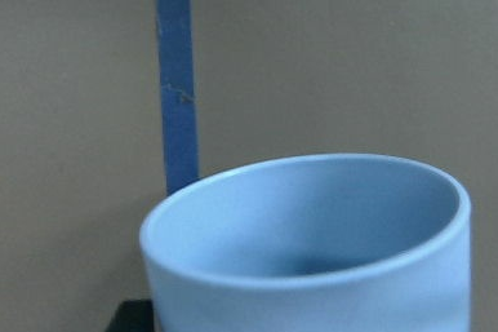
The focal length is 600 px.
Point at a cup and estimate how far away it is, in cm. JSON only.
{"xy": [311, 300], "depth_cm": 11.8}
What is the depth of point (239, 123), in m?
0.185
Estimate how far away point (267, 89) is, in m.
0.186
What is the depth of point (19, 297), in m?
0.177
